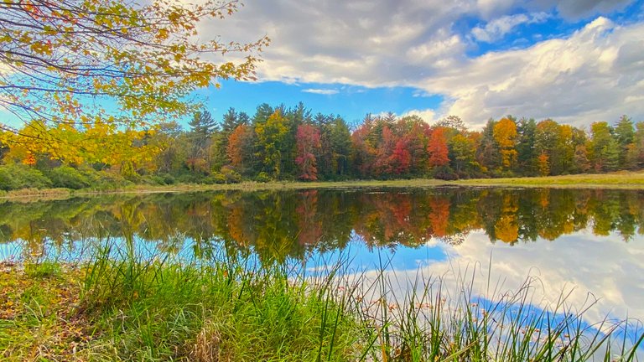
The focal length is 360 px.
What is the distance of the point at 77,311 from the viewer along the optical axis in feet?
10.8

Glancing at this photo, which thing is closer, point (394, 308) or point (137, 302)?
point (137, 302)

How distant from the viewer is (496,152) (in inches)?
2176

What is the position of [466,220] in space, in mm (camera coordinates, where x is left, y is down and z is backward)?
(-5313, 1463, -13086)

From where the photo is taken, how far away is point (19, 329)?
8.79 feet

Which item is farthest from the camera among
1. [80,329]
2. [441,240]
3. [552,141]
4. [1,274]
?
[552,141]

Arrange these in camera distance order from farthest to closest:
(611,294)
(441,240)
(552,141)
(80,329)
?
(552,141) → (441,240) → (611,294) → (80,329)

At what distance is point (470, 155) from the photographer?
5300cm

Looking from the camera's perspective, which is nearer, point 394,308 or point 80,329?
point 80,329

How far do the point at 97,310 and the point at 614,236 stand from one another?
1191cm

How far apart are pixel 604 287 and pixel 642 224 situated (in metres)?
7.84

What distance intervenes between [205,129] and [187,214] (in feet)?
134

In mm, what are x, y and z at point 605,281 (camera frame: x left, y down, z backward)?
(-4800, 1700, -6043)

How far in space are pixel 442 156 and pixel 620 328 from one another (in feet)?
158

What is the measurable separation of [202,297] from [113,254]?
8.29ft

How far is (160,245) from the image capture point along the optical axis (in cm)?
544

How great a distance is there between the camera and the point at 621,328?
410 cm

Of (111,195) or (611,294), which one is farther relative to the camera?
(111,195)

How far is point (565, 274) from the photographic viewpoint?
6.33m

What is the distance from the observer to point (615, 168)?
173 feet

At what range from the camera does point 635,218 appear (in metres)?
12.5

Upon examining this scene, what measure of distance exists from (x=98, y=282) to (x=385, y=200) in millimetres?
18931

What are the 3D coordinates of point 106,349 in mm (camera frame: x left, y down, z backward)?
(1643, 1284, -2721)
